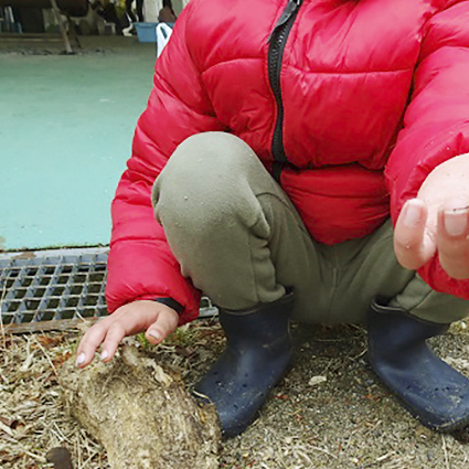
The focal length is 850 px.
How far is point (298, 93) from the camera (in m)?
0.999
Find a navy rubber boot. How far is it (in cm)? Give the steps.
Position in the image: (248, 362)
Edges: (223, 435), (289, 292)
Apparent span = sqrt((289 - 223)^2 + (435 - 292)^2) = 157 px
True span: about 20.8 cm
Depth = focal length * true span / apparent span = 850 * 20.8 / 157 = 112.6 cm
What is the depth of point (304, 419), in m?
1.116
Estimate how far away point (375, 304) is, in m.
1.155
